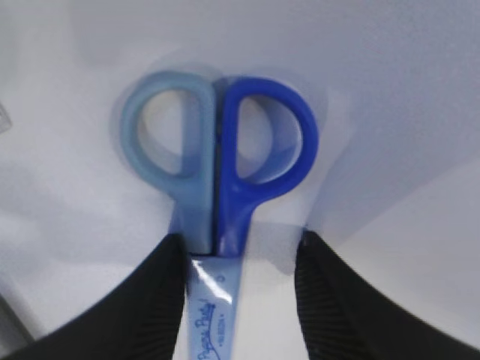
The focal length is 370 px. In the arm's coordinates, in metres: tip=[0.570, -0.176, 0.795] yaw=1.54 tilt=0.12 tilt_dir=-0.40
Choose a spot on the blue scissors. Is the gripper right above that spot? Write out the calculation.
Blue scissors: pixel (214, 225)
Going straight down, the gripper lands at: (237, 243)
Error right in the picture ≈ -0.007 m
Error up in the picture ≈ 0.012 m
Picture right, in the arm's axes = (cos(yaw), sin(yaw)) = (cos(1.54), sin(1.54)) = (0.031, 1.000)
Picture up, in the arm's axes = (-sin(yaw), cos(yaw)) = (-1.000, 0.031)
Move = error right × picture right + error up × picture up = -0.007 × (0.031, 1.000) + 0.012 × (-1.000, 0.031) = (-0.012, -0.007) m
Target = tip + move = (0.570, -0.176) + (-0.012, -0.007) = (0.558, -0.183) m
Length of the move = √((-0.012)² + (-0.007)²) = 0.014 m
Lined up (within 0.02 m)? 0.014 < 0.02, so yes
